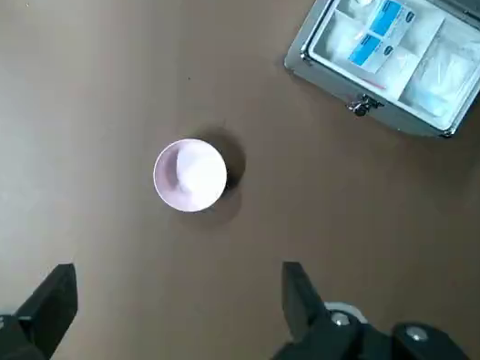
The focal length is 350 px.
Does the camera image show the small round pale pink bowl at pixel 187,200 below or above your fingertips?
above
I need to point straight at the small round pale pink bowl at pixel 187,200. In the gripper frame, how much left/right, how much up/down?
1.8 cm to the left; 9.4 cm down
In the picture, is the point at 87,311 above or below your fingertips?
below
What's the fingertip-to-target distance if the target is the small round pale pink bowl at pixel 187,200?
44.9 cm
